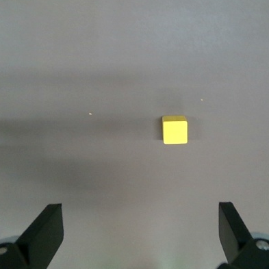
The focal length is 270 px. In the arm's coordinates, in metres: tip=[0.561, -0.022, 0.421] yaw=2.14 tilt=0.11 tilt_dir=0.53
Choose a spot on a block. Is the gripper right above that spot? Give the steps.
Block: pixel (174, 130)
Going straight down, the gripper lands at: (152, 95)
Gap right in the picture ≈ 0.045 m
Gap up in the picture ≈ -0.067 m
Picture right, in the arm's axes = (cos(yaw), sin(yaw)) = (cos(2.14), sin(2.14)) = (-0.539, 0.842)
Picture up, in the arm's axes = (-sin(yaw), cos(yaw)) = (-0.842, -0.539)
Move = gap right * picture right + gap up * picture up = 0.045 * (-0.539, 0.842) + (-0.067) * (-0.842, -0.539) = (0.032, 0.074) m
Goal = tip + move = (0.561, -0.022) + (0.032, 0.074) = (0.593, 0.052) m
Length of the move = sqrt(0.032^2 + 0.074^2) = 0.081 m
Lined up (within 0.02 m)? 0.081 >= 0.02, so no
